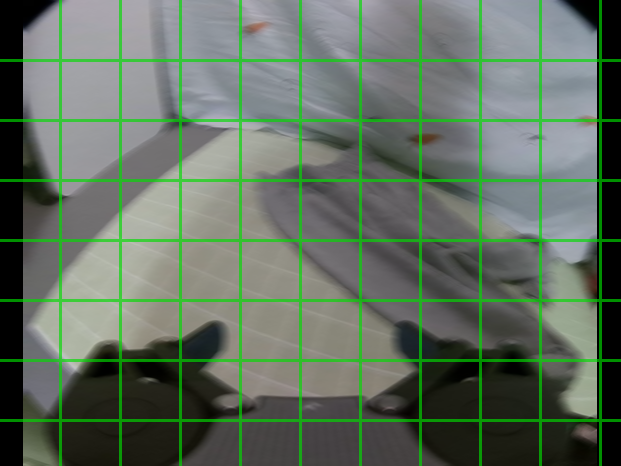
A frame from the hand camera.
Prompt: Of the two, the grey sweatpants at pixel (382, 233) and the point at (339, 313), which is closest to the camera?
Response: Out of the grey sweatpants at pixel (382, 233) and the point at (339, 313), closest to the camera is the point at (339, 313).

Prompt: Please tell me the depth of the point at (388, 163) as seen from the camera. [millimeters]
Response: The estimated depth of the point at (388, 163) from the camera is 621 millimeters.

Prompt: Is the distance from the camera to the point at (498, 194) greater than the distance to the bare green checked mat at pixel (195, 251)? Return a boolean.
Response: True

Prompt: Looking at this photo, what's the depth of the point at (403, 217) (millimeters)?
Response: The point at (403, 217) is at a depth of 477 millimeters.

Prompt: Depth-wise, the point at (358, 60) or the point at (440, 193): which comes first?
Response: The point at (358, 60) and the point at (440, 193) differ in depth, and the closer of them is the point at (358, 60).

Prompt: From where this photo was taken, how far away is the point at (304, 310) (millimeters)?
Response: In this image, the depth of the point at (304, 310) is roughly 304 millimeters.

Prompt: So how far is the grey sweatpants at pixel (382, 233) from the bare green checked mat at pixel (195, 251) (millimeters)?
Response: The Euclidean distance from the grey sweatpants at pixel (382, 233) to the bare green checked mat at pixel (195, 251) measures 279 millimeters.

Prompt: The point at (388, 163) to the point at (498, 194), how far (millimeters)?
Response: Measured in 3D, the distance from the point at (388, 163) to the point at (498, 194) is 303 millimeters.

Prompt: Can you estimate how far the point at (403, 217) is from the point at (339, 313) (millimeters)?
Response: From the point at (339, 313) to the point at (403, 217) it is 253 millimeters.

